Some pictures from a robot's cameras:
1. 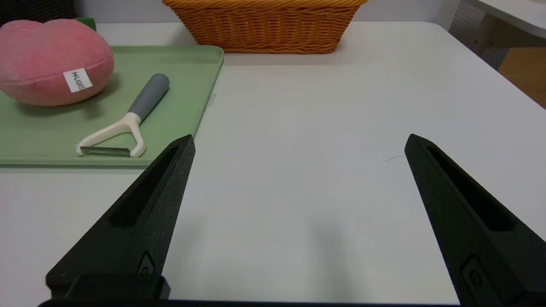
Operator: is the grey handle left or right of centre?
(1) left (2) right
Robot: (1) left
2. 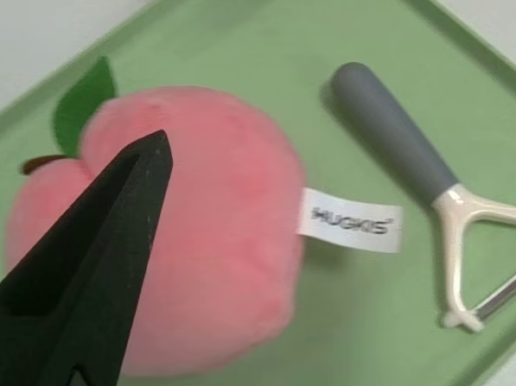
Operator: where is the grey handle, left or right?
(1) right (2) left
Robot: (1) right
